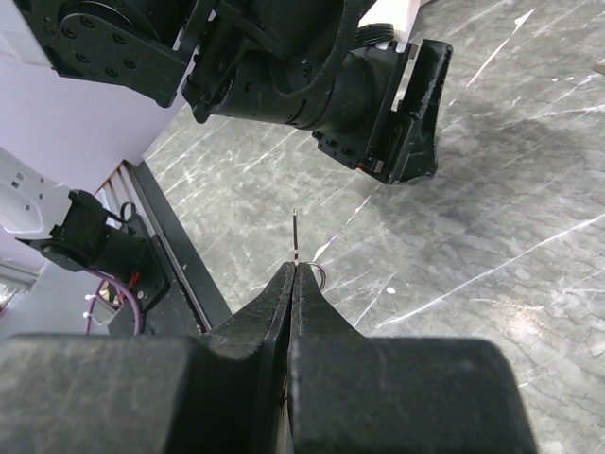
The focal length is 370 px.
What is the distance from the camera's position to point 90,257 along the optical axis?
47.2 centimetres

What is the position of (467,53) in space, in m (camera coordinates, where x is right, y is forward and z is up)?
(0.163, 0.380, 0.177)

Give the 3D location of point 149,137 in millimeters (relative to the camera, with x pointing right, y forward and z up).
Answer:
(-324, 751, 177)

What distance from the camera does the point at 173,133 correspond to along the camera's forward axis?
68.7cm

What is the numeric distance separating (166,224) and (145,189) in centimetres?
13.6

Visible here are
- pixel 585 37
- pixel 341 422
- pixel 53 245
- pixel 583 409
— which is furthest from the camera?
pixel 53 245

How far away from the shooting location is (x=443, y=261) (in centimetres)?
29.7

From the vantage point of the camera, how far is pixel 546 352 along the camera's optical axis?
23.4 centimetres

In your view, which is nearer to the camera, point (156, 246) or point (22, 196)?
point (22, 196)

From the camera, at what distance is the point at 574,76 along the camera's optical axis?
305mm

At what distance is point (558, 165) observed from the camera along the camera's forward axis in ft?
0.921

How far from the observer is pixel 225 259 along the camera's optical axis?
447 mm

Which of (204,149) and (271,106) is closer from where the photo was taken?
(271,106)

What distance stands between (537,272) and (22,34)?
1.088ft

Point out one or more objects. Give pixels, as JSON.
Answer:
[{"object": "key", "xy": [295, 231]}]

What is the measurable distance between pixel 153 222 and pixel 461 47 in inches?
19.14

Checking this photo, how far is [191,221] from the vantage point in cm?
52.5

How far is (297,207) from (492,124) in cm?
21.0
